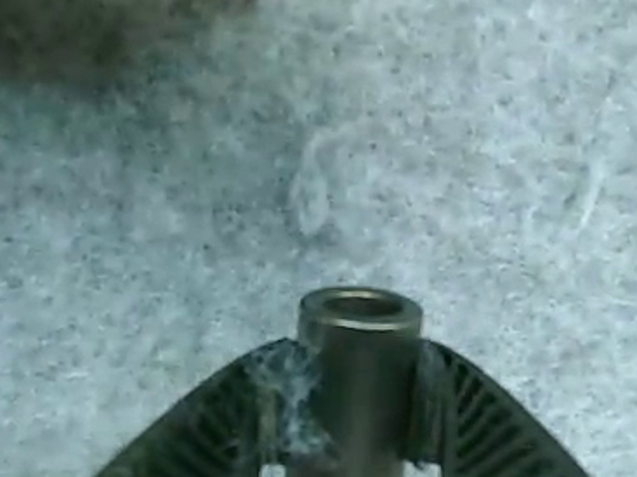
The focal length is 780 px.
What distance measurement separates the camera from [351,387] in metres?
0.112

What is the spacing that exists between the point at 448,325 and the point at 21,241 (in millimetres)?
84

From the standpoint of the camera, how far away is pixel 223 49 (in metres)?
0.152

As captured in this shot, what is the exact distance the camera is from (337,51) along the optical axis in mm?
151

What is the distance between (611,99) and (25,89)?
4.46 inches

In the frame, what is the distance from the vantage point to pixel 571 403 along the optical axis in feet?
0.502

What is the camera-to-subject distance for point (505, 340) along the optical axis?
153 millimetres

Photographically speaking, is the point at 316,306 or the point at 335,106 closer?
the point at 316,306

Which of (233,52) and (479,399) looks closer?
(479,399)

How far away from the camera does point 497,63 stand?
0.149 meters

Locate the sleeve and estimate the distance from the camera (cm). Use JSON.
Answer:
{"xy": [349, 467], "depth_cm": 11.4}

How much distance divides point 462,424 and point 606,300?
60 mm

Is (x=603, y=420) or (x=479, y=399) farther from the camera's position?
(x=603, y=420)

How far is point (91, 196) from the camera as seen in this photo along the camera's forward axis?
15.6 centimetres

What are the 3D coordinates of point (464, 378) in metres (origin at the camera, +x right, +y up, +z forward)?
(0.022, -0.021, 0.115)

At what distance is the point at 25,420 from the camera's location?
16.1cm

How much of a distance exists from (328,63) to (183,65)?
2.8 cm

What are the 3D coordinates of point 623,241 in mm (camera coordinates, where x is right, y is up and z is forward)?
(60, -1, 150)
